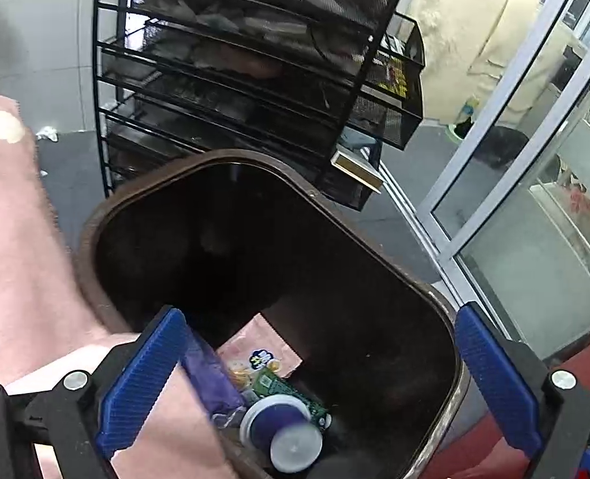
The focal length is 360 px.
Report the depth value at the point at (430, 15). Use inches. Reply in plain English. The point at (430, 15) is at a depth of 47.7 inches.
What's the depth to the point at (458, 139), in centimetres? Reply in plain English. The point at (458, 139) lies at roughly 179.6 centimetres from the camera.
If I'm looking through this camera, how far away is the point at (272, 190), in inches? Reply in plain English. From the viewpoint of this photo, the point at (272, 190) is 13.3 inches away.
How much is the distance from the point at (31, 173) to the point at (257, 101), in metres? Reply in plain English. A straight line from the point at (31, 173) to the point at (257, 101) would be 0.389 metres long.
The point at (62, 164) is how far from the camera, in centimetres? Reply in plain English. From the viewpoint of this photo, the point at (62, 164) is 105.1 centimetres away.
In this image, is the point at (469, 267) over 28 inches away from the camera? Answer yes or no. yes
